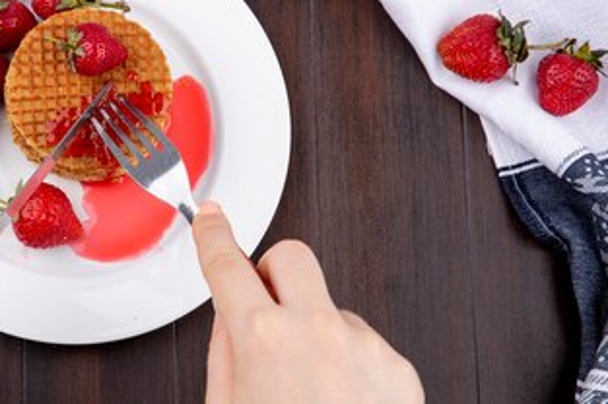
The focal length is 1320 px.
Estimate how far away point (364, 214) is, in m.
0.833
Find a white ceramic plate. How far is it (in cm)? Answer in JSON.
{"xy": [187, 45], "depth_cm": 81.0}
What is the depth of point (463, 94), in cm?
82.2
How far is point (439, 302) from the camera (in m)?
0.832
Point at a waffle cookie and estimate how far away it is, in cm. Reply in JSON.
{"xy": [70, 92], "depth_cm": 77.1}
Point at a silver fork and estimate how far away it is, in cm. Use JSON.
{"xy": [144, 154], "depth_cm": 74.9}
